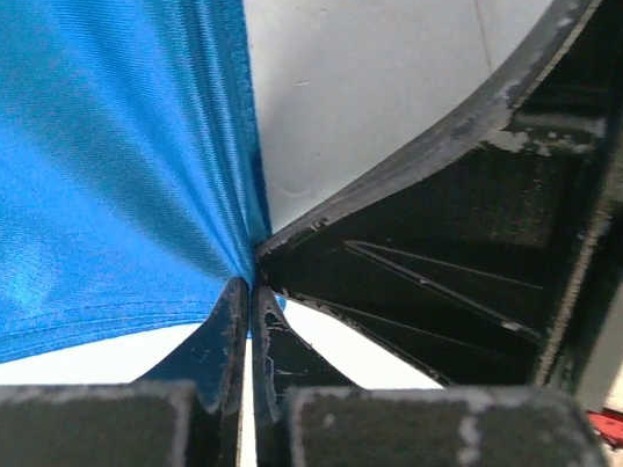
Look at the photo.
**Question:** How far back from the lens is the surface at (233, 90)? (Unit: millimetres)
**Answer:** Approximately 136 mm.

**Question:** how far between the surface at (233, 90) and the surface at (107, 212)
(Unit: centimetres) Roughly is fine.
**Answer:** Approximately 5 cm.

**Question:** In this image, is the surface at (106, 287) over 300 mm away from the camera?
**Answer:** No.

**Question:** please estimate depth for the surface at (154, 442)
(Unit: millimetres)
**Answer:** Approximately 31 mm.

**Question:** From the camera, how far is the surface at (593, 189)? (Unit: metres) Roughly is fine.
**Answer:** Approximately 0.08 m.

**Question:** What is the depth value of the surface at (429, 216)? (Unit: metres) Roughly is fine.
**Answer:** Approximately 0.11 m.

